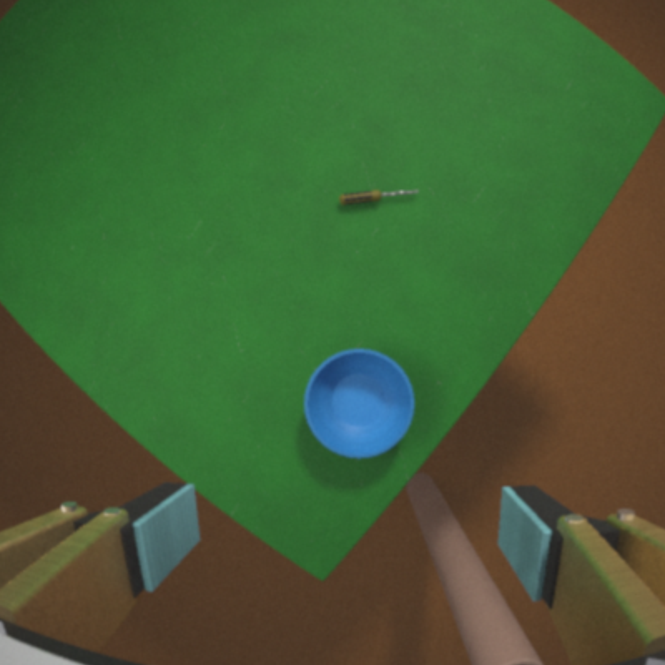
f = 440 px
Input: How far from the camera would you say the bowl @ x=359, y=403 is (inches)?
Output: 17.3 inches
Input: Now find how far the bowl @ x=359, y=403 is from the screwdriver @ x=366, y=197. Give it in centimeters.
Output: 21.3 centimeters
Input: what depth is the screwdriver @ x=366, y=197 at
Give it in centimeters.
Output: 43.9 centimeters
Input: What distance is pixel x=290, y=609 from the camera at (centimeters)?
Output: 131.6 centimeters
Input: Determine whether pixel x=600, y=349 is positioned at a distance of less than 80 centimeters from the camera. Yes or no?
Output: no
